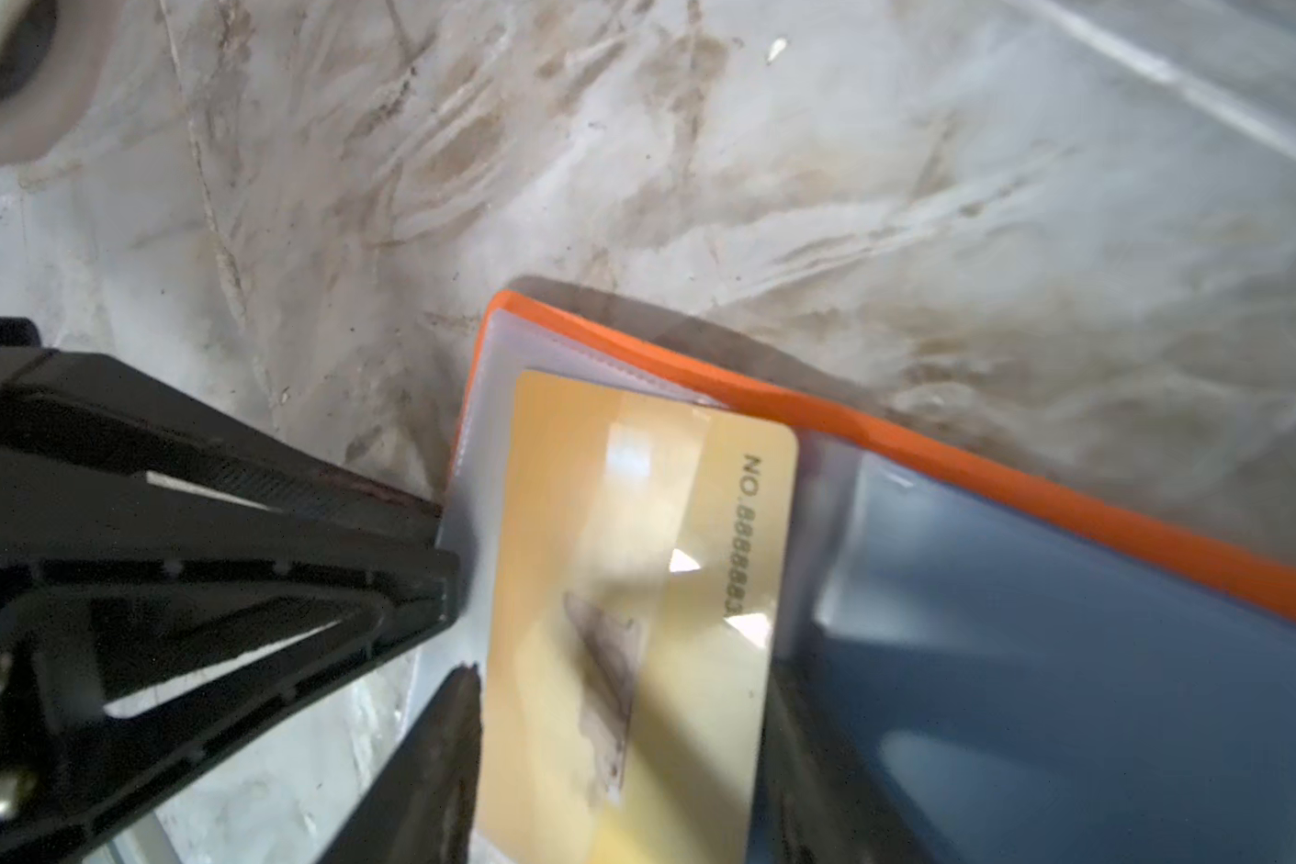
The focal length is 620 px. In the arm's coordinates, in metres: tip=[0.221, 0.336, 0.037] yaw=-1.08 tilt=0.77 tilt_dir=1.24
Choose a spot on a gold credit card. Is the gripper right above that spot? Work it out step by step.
Gold credit card: at (612, 527)
Spot straight below the gripper: (636, 684)
Offset right in the image ≈ -0.005 m
Offset up in the image ≈ 0.023 m
Image right, in the arm's axes = (cos(yaw), sin(yaw)) = (cos(-1.08), sin(-1.08)) = (0.471, -0.882)
Image up, in the arm's axes = (-sin(yaw), cos(yaw)) = (0.882, 0.471)
Move = offset right · image right + offset up · image up = -0.005 · (0.471, -0.882) + 0.023 · (0.882, 0.471) = (0.018, 0.015) m
Goal = tip + move = (0.221, 0.336) + (0.018, 0.015) = (0.239, 0.351) m
Length of the move = √(0.018² + 0.015²) = 0.023 m
Lined up (within 0.02 m)? 0.023 ≥ 0.02, so no
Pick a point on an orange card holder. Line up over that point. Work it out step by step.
Orange card holder: at (1089, 520)
Spot straight below the gripper: (636, 684)
Offset right in the image ≈ 0.060 m
Offset up in the image ≈ 0.028 m
Image right, in the arm's axes = (cos(yaw), sin(yaw)) = (cos(-1.08), sin(-1.08)) = (0.471, -0.882)
Image up, in the arm's axes = (-sin(yaw), cos(yaw)) = (0.882, 0.471)
Move = offset right · image right + offset up · image up = 0.060 · (0.471, -0.882) + 0.028 · (0.882, 0.471) = (0.053, -0.040) m
Goal = tip + move = (0.221, 0.336) + (0.053, -0.040) = (0.274, 0.296) m
Length of the move = √(0.053² + (-0.040)²) = 0.066 m
Lined up to begin with (within 0.02 m)? 0.066 ≥ 0.02, so no
